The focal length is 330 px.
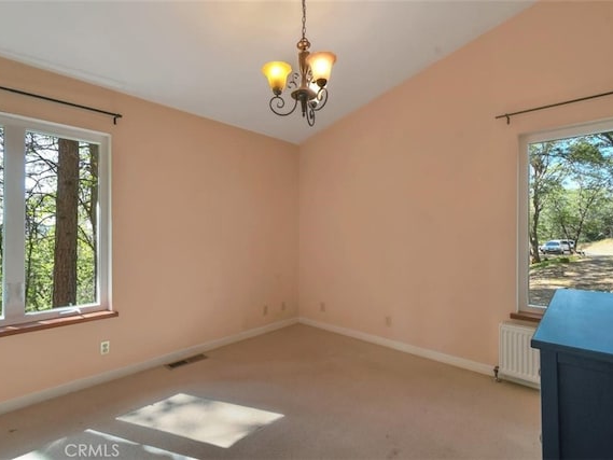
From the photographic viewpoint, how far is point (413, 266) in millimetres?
3678

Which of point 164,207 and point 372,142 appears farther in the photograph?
point 372,142

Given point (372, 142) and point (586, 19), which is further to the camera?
point (372, 142)

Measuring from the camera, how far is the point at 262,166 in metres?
4.31

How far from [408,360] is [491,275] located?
119cm

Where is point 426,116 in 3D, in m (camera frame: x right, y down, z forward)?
(1.26, -1.20, 3.56)

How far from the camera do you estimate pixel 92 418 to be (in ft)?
7.75

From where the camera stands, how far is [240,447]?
2.08 meters

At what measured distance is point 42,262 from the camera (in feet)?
8.87

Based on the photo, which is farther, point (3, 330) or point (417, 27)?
point (417, 27)

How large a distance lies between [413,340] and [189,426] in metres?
2.42

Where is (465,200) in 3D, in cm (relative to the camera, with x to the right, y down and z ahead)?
(156, -29, 331)

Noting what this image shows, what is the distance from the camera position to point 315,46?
292 centimetres

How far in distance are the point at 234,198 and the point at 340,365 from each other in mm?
2205

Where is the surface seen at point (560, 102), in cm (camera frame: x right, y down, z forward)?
(210, -105, 280)

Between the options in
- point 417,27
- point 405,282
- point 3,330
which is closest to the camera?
point 3,330

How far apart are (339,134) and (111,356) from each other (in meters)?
3.49

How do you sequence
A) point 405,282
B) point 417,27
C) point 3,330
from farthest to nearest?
1. point 405,282
2. point 417,27
3. point 3,330

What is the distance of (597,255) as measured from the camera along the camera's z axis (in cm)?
278

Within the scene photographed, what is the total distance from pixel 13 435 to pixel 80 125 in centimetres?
233

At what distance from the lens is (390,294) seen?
3860 mm

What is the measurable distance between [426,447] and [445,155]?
2587 mm

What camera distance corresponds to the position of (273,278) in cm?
448
